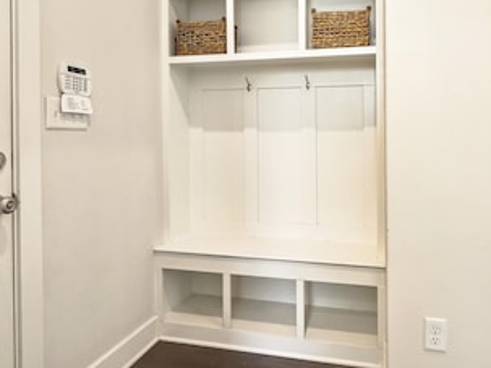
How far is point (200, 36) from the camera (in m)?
2.166
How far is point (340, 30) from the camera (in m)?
1.980
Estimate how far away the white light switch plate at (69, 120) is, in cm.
144.4
